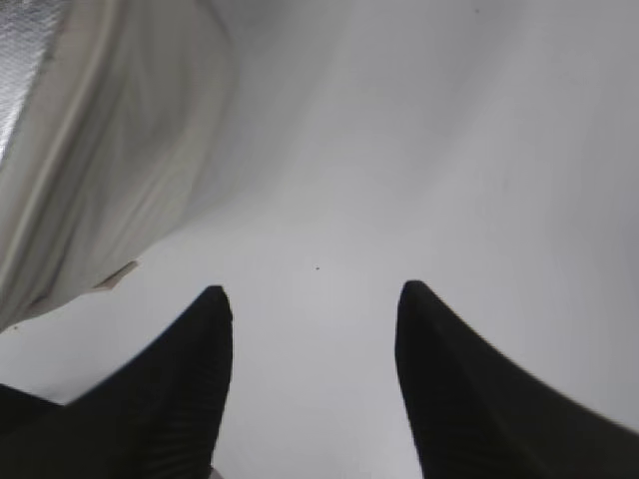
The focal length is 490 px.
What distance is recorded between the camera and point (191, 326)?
9.5cm

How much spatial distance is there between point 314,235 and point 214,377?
169 millimetres

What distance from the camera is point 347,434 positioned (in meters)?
0.283

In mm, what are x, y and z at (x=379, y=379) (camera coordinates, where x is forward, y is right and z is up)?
(278, 33, -90)

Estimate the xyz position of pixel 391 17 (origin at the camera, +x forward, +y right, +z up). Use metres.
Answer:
(0.249, 0.035, 0.103)

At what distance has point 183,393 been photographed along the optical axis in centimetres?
8.0

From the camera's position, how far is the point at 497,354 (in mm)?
86

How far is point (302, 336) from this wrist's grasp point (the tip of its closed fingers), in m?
0.160

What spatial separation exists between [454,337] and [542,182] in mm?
196

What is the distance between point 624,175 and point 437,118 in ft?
0.333

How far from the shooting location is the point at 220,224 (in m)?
0.268

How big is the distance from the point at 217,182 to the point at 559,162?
0.593 ft

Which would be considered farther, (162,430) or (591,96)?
(591,96)

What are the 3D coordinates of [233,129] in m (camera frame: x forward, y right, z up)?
(0.260, -0.047, 0.049)

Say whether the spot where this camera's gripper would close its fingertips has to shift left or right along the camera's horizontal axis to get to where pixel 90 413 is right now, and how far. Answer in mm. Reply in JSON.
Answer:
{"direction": "left", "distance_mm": 31}

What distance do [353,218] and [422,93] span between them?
0.074 metres

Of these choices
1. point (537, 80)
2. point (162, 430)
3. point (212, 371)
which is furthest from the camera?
point (537, 80)

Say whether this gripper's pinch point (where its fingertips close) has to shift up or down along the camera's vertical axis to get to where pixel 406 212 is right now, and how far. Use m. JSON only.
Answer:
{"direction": "up", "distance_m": 0.031}

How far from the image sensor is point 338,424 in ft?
0.927

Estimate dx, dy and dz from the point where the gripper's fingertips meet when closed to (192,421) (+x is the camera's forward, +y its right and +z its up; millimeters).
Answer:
(-35, -21, -9)

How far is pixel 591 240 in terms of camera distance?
0.263 meters

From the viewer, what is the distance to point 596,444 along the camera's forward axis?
6.0 cm

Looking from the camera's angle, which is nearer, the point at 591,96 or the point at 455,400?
the point at 455,400

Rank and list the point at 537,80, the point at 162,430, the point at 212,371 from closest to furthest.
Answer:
the point at 162,430 < the point at 212,371 < the point at 537,80

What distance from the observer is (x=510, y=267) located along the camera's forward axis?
26.6cm

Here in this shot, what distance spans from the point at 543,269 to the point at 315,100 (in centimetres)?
15.3

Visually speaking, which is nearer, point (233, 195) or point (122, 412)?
point (122, 412)
